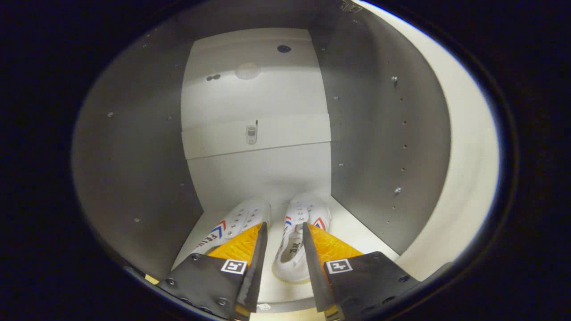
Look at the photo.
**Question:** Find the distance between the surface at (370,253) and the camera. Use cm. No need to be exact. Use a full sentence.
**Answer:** In this image, the depth of the surface at (370,253) is roughly 7 centimeters.

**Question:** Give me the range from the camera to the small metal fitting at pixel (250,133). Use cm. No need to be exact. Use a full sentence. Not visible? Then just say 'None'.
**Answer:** Seen from the camera, the small metal fitting at pixel (250,133) lies at a depth of 29 centimeters.

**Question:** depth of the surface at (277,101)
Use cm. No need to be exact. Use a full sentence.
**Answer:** From the lens, the surface at (277,101) is about 29 centimeters away.

